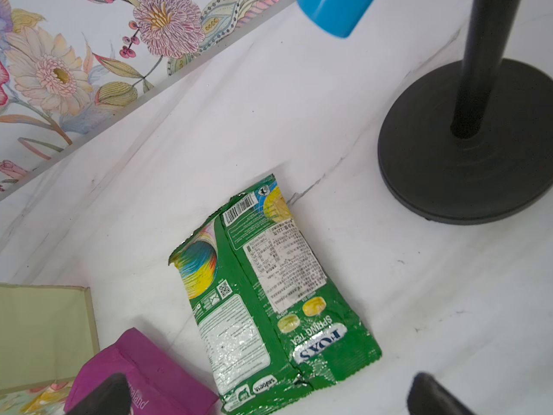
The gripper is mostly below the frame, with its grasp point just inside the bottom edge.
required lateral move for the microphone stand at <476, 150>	Right
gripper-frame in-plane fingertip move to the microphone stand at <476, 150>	Right: 0.141 m; up: 0.043 m
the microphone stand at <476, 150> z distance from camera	0.190 m
